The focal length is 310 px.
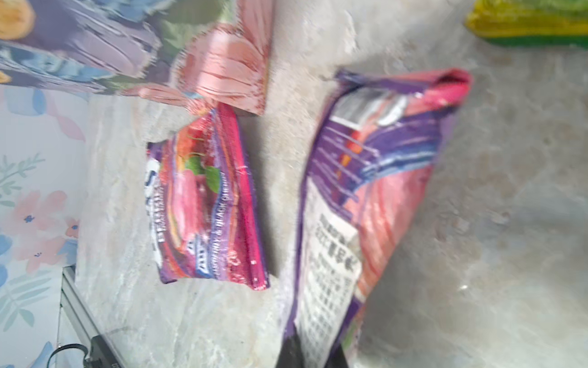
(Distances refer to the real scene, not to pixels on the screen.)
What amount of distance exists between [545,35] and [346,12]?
110 mm

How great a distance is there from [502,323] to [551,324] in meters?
0.018

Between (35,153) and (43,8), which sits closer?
(43,8)

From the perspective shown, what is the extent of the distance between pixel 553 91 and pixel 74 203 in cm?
72.9

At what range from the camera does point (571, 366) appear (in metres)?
0.114

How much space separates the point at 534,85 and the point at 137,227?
413 millimetres

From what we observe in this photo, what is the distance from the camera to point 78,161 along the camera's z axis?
1.985ft

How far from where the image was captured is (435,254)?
0.494 ft

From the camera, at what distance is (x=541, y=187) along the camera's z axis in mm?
121

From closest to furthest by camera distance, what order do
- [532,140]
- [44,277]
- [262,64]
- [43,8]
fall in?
[532,140] < [43,8] < [262,64] < [44,277]

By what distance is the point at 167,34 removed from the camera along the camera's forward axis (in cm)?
17.9

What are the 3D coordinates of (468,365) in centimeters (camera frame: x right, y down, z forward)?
(8.3, 8.1, 14.0)

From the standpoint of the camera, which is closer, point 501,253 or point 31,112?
point 501,253

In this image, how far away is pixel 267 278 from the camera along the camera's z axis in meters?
0.219

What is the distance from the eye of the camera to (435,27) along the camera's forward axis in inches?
5.94

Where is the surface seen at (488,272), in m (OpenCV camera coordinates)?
(0.090, 0.038, 0.134)

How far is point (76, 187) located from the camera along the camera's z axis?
614 millimetres
